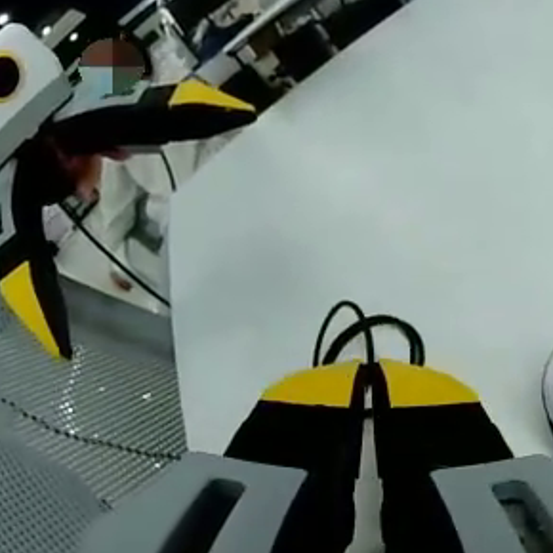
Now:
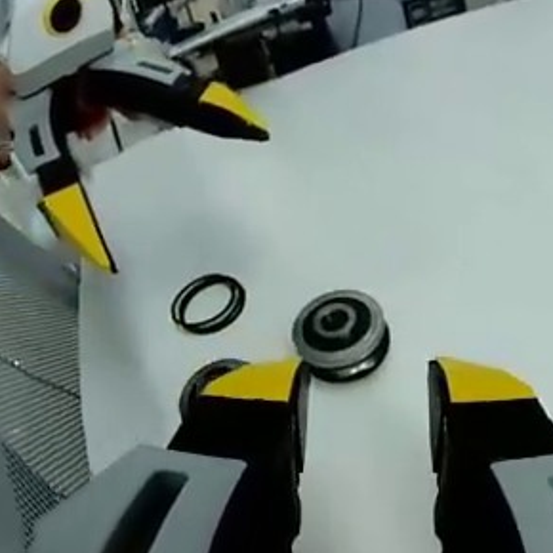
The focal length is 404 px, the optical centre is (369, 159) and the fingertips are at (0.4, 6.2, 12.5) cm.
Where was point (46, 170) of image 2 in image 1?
[3, 251]
